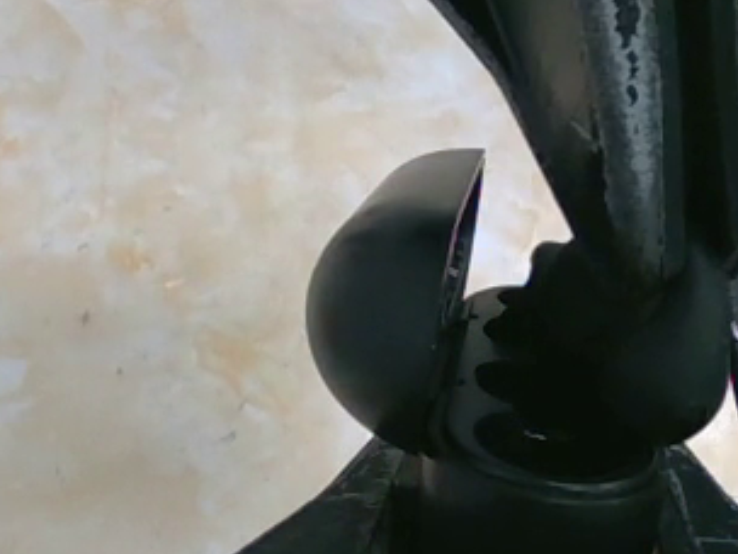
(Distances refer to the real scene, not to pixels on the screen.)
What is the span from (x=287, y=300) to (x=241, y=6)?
13.3 cm

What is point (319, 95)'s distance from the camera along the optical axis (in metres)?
0.41

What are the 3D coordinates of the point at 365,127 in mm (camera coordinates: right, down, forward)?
(0, -57, 407)

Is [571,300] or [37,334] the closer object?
[571,300]

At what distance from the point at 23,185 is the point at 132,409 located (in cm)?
9.2

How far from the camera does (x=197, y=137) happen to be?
0.40 meters

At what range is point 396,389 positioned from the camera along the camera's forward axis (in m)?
0.09

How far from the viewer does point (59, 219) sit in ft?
1.22

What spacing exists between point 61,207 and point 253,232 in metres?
0.06

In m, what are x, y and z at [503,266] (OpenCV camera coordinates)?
(0.050, -0.004, 0.384)

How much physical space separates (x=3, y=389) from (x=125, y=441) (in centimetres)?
4.0

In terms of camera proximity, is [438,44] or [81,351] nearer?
[81,351]

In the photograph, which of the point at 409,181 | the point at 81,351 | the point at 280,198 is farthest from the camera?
the point at 280,198

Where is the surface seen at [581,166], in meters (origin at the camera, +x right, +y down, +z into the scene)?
(0.019, -0.010, 0.094)

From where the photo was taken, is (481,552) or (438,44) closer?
(481,552)

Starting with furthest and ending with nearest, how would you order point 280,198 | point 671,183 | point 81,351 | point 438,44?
point 438,44 > point 280,198 > point 81,351 > point 671,183

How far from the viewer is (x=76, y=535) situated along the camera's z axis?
0.32 metres

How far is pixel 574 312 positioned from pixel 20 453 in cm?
26.8

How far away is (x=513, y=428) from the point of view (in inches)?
3.74

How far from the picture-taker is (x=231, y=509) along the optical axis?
1.077ft

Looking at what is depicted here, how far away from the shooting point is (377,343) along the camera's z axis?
9.5cm

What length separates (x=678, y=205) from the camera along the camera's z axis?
91 millimetres
